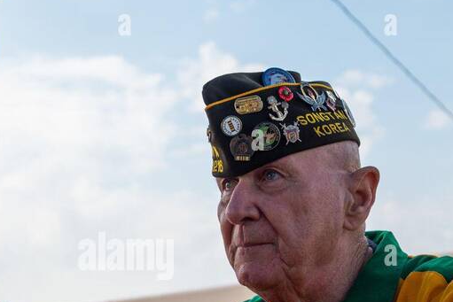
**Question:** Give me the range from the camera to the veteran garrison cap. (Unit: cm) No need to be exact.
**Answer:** 163 centimeters

